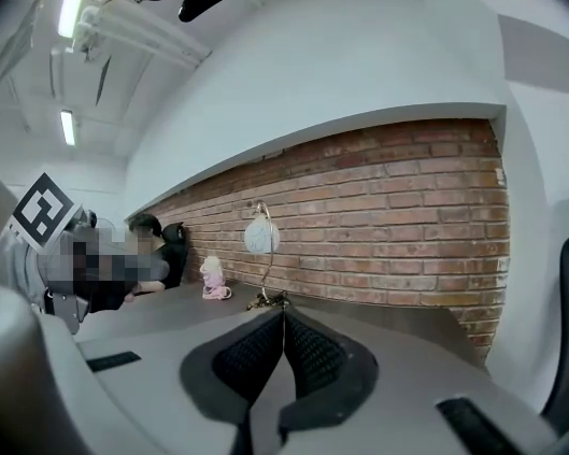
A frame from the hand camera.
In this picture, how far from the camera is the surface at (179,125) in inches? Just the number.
41.0
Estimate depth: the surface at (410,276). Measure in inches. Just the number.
18.5
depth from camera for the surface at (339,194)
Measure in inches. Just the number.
24.1
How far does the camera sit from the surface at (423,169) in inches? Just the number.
17.6
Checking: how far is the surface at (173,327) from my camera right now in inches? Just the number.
15.9
